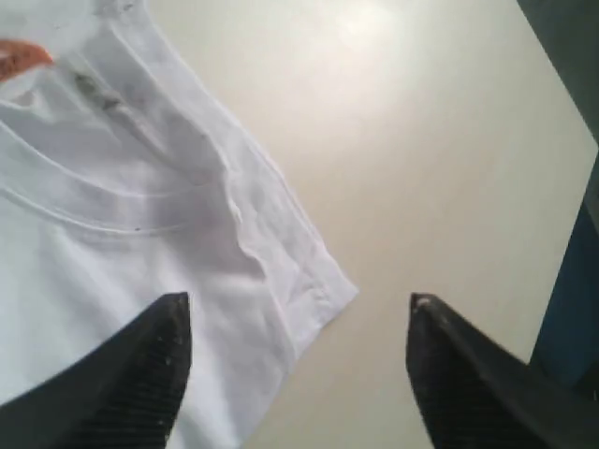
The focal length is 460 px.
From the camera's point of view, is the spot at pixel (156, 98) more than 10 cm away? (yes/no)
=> Yes.
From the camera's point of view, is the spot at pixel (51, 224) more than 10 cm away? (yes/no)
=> Yes.
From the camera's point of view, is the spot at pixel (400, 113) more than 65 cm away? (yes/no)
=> No.
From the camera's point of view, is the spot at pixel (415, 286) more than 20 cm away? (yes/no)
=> Yes.
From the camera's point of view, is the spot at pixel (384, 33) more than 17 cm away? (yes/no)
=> Yes.
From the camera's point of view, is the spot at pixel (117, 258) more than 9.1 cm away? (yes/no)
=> Yes.
